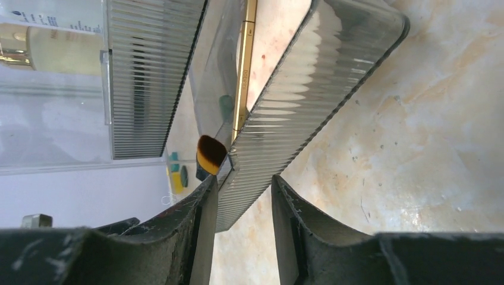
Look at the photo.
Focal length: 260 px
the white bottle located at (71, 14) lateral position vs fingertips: 14.8cm to the left
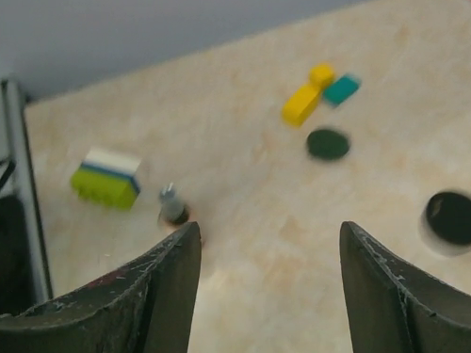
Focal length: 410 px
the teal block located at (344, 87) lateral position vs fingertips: 8.7cm to the right
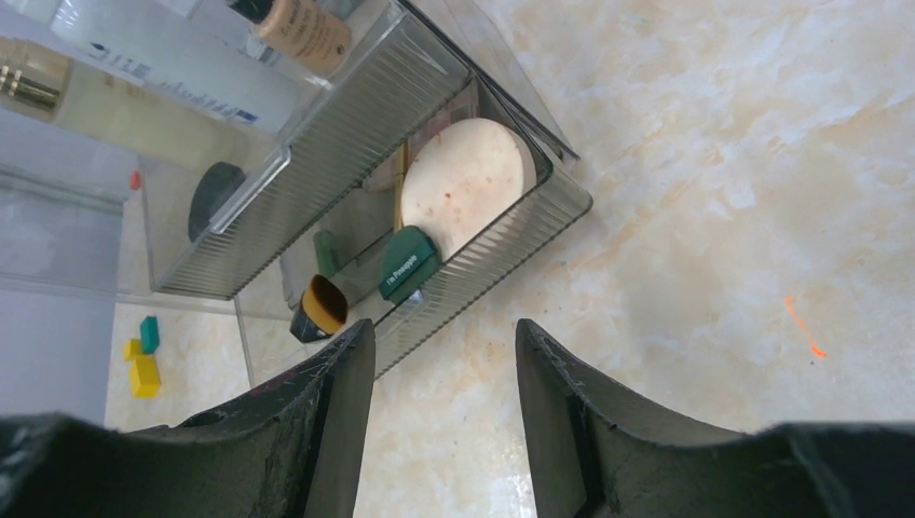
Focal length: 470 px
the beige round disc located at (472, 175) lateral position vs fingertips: 1.2cm to the right
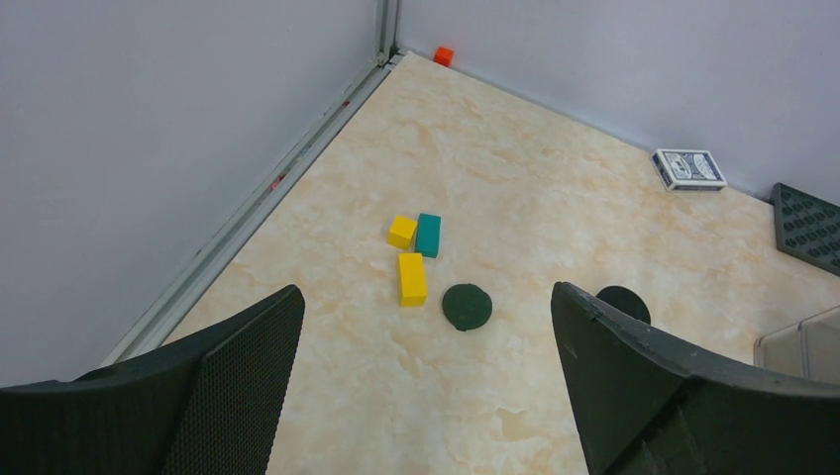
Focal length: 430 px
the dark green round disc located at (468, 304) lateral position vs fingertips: 4.3cm to the right
